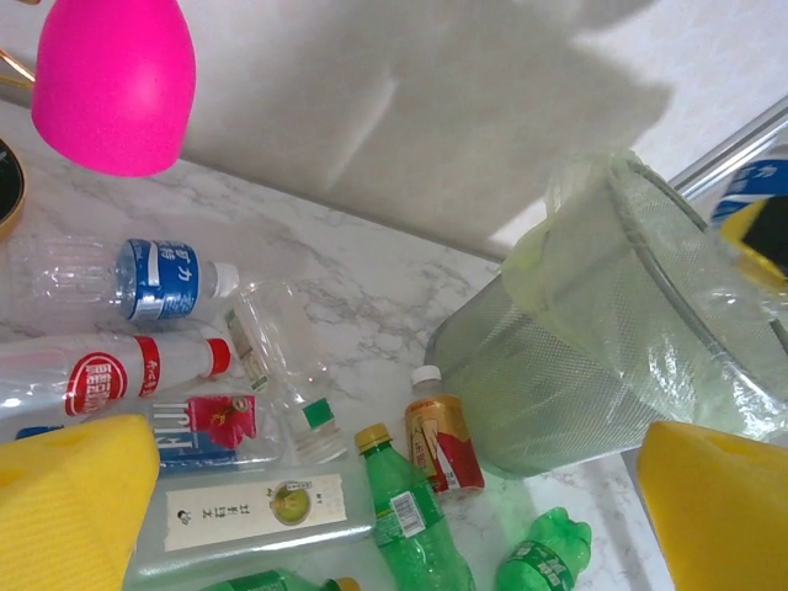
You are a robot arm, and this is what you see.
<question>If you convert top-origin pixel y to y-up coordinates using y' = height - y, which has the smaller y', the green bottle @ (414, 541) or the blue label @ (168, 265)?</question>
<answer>the green bottle</answer>
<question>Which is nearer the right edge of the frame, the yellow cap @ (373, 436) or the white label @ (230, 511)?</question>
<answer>the yellow cap</answer>
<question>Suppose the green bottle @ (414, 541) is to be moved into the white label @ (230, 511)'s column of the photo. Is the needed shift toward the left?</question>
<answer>yes</answer>
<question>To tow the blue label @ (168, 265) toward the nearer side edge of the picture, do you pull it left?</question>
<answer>yes</answer>
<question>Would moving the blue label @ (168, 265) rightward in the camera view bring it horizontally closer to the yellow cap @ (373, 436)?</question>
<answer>yes</answer>
